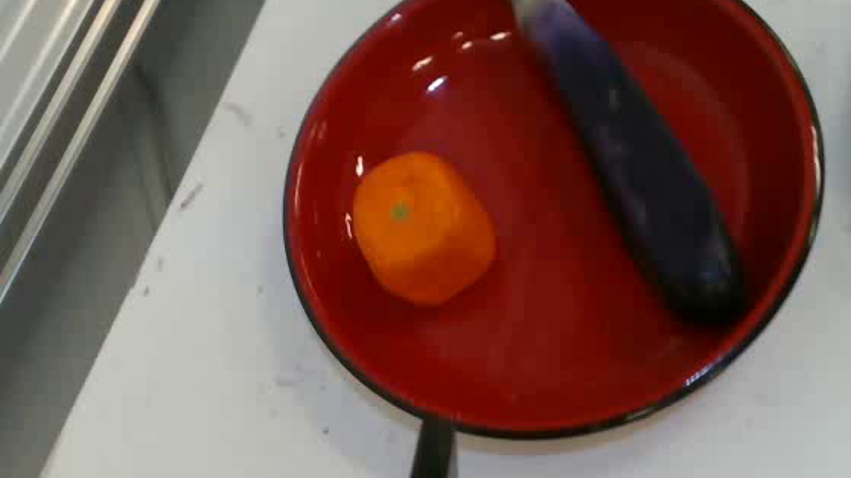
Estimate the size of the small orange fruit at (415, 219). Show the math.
Actual span ≈ 6.9 cm
Opposite edges: (382, 163), (459, 292)
Span in the image = √((459 - 382)² + (292 - 163)²) = 150 px
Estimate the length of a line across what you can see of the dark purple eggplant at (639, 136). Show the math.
Actual span ≈ 3.7 cm
Opposite edges: (591, 161), (666, 123)
Span in the image = √((666 - 591)² + (161 - 123)²) = 84 px
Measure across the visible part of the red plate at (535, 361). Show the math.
Actual span ≈ 24.1 cm
Opposite edges: (309, 314), (796, 71)
Span in the image = √((796 - 309)² + (314 - 71)²) = 544 px
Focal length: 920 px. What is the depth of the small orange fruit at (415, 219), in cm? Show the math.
Distance from the camera = focal length · actual span / span in the image = 920 · 6.9 / 150 = 42.3 cm
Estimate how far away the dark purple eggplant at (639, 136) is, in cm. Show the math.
Distance from the camera = focal length · actual span / span in the image = 920 · 3.7 / 84 = 40.5 cm
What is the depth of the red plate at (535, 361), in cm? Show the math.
Distance from the camera = focal length · actual span / span in the image = 920 · 24.1 / 544 = 40.8 cm
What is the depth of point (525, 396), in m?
0.412
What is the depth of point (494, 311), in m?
0.433
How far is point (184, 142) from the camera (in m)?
0.789
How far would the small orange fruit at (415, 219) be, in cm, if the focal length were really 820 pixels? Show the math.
Distance from the camera = focal length · actual span / span in the image = 820 · 6.9 / 150 = 37.7 cm
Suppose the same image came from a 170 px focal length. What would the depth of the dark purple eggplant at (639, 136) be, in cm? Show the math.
Distance from the camera = focal length · actual span / span in the image = 170 · 3.7 / 84 = 7.5 cm
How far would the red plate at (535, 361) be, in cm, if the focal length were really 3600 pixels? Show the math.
Distance from the camera = focal length · actual span / span in the image = 3600 · 24.1 / 544 = 159.5 cm
